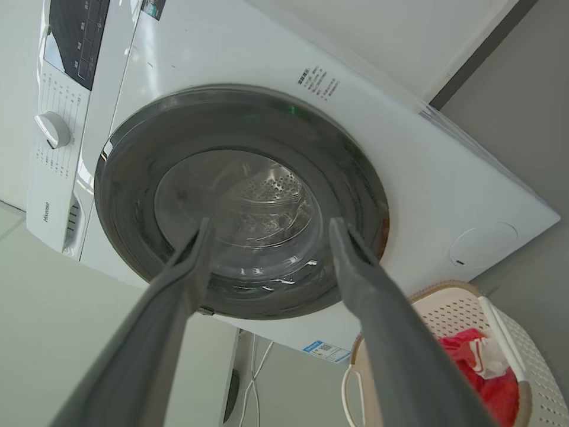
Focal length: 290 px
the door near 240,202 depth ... 55.5 centimeters
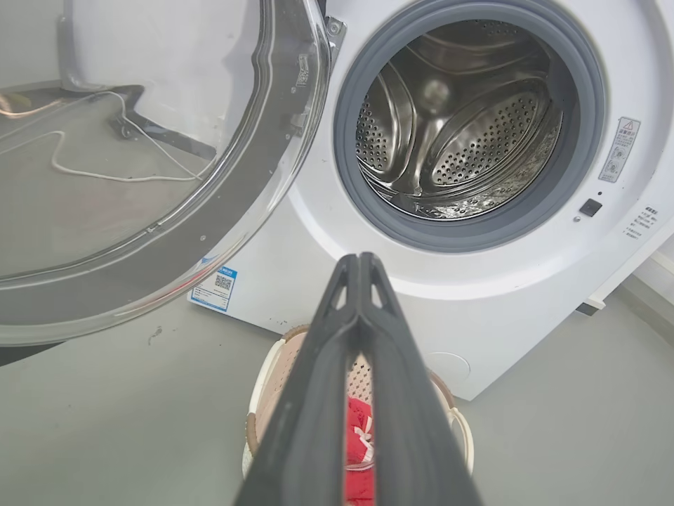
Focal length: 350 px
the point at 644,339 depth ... 125.3 centimeters
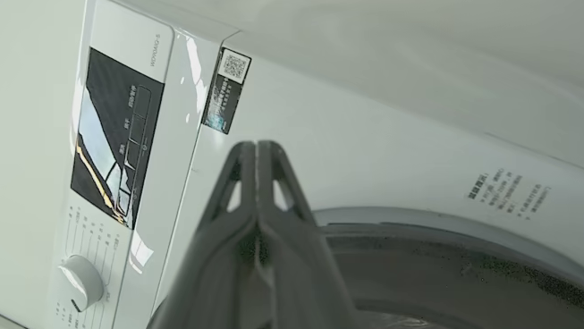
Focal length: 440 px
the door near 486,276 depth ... 32.1 centimeters
